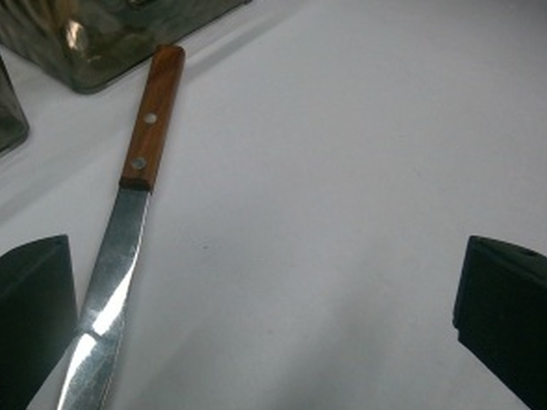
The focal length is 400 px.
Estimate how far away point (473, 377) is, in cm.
13.1
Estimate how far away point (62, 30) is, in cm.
18.0
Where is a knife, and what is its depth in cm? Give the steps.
Pixel: (132, 214)
Opposite edges: (102, 242), (137, 252)
Apparent span = sqrt((137 - 102)**2 + (252 - 242)**2) = 36 px
Physical span ~ 1.4 cm
Distance = focal length * physical span / apparent span = 400 * 1.4 / 36 = 15.6 cm
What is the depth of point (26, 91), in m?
0.20
